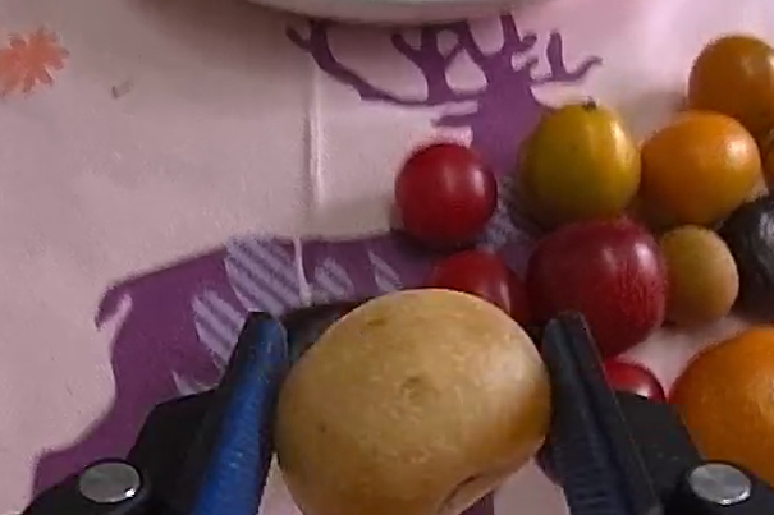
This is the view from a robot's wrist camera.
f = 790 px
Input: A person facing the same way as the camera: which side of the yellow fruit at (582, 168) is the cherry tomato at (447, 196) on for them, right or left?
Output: Left.
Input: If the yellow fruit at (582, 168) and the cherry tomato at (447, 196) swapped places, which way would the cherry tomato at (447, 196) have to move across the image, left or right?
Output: Right.
